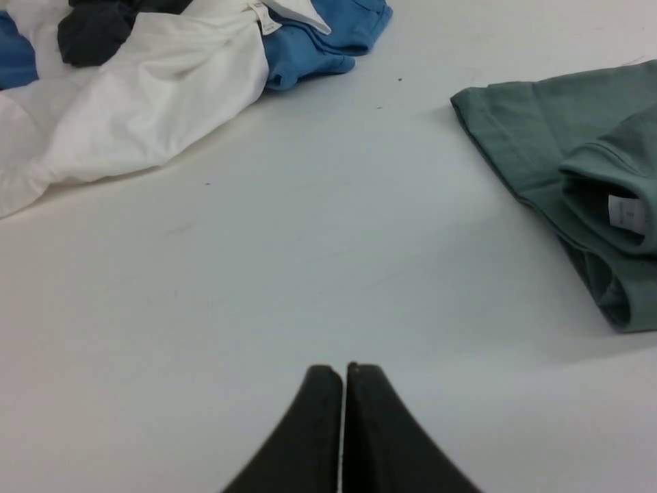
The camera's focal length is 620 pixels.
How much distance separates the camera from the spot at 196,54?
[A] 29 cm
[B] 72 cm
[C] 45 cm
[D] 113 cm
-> C
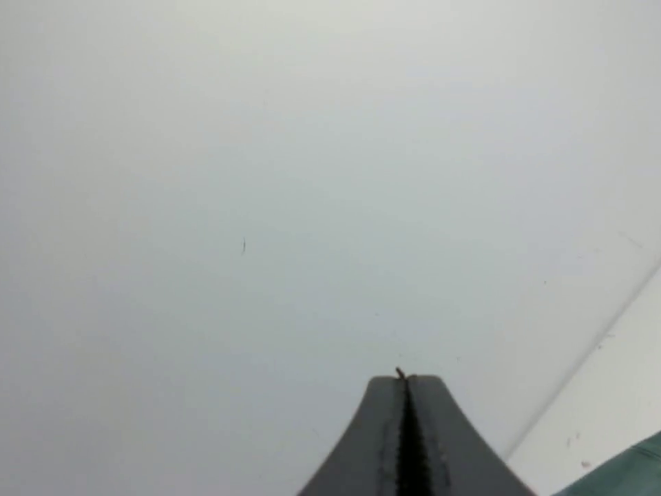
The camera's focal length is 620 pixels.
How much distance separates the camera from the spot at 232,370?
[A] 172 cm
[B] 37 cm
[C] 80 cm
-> C
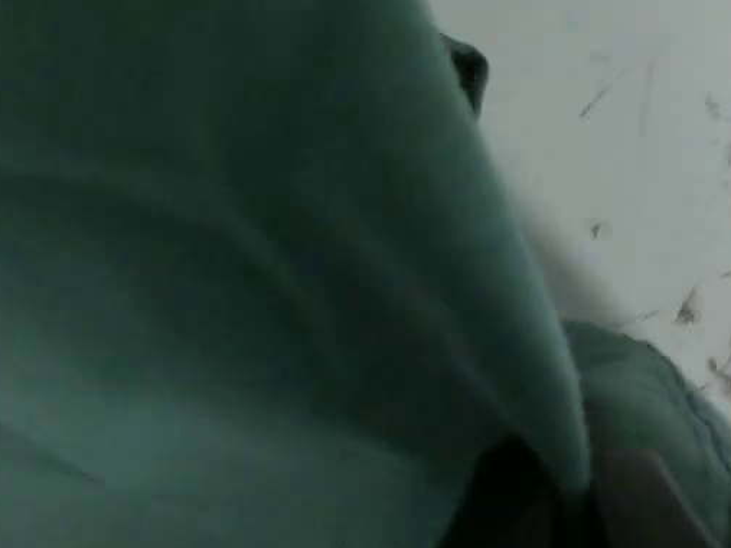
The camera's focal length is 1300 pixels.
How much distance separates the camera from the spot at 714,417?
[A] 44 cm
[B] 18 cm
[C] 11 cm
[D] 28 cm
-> D
